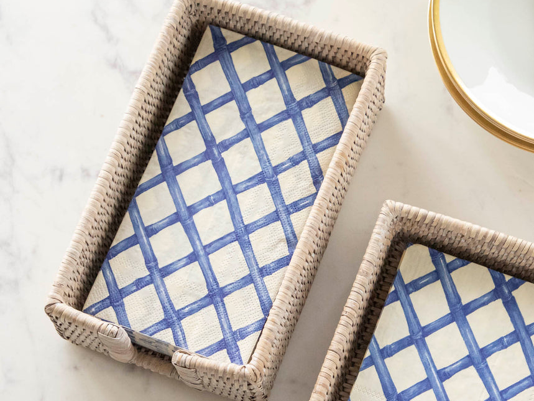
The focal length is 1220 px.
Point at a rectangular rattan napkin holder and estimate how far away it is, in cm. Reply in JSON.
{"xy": [137, 158], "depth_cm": 75.8}
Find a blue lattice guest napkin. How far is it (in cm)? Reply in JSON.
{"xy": [224, 198], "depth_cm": 73.8}
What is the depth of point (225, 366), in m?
0.69
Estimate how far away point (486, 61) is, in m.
0.74
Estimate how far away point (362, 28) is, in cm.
80.5
